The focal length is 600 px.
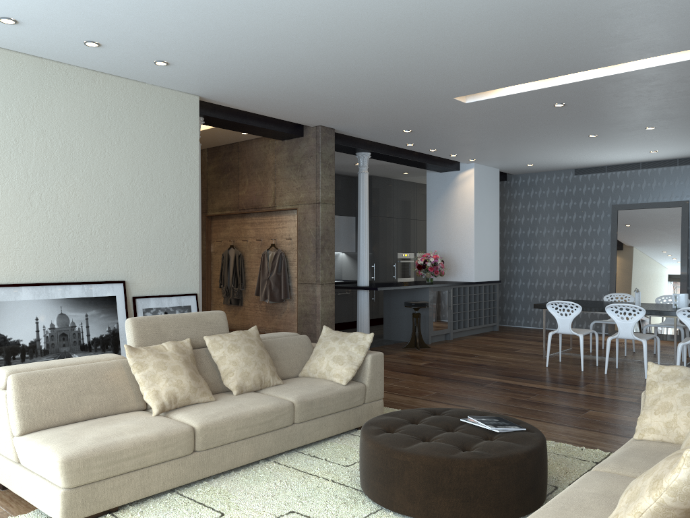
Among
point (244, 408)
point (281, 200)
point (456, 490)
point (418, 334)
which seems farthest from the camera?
point (418, 334)

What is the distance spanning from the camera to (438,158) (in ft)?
32.9

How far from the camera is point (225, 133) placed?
25.9ft

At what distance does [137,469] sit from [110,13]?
116 inches

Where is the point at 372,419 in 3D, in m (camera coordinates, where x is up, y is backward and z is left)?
(-0.98, -3.63, -0.17)

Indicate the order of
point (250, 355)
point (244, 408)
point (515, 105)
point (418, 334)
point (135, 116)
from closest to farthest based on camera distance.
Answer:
point (244, 408), point (250, 355), point (135, 116), point (515, 105), point (418, 334)

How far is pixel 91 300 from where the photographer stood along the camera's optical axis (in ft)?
17.1

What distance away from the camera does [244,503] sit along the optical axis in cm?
322

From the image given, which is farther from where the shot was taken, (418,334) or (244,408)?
(418,334)

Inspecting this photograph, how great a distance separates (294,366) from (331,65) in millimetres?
2563

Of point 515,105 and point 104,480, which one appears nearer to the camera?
point 104,480

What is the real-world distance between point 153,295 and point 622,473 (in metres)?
4.35

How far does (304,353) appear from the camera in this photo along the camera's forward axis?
4919 mm

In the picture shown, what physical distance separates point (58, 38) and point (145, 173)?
4.77 feet

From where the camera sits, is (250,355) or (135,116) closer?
(250,355)

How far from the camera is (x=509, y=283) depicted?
38.9 feet

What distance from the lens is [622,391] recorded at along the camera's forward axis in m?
6.02

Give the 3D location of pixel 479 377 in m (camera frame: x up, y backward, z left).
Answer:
(-1.34, -6.75, -1.52)

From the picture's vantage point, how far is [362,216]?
876cm

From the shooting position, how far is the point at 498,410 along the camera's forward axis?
5272 mm

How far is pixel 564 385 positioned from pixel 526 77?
317 centimetres

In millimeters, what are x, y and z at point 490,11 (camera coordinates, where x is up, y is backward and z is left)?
(1660, -4007, -974)

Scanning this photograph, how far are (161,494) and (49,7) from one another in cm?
318
